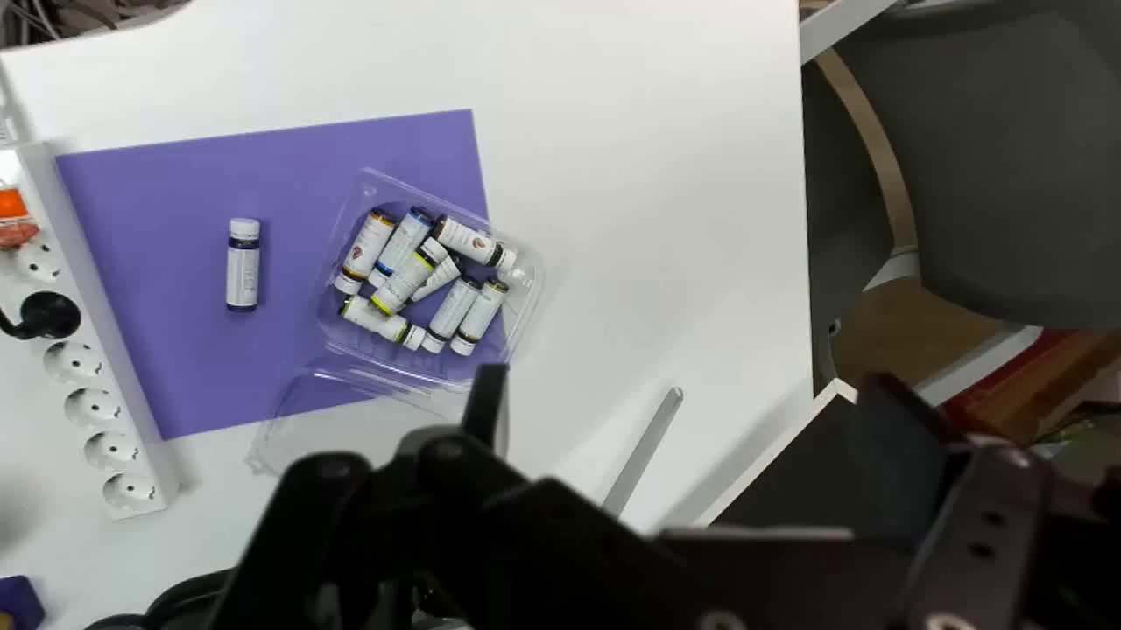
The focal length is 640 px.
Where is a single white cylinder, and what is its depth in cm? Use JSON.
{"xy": [243, 270], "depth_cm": 54.2}
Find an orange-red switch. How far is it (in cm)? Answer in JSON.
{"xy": [11, 202], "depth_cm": 47.1}
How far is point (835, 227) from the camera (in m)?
1.046
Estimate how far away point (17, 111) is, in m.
0.483
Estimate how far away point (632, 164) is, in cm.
62.6
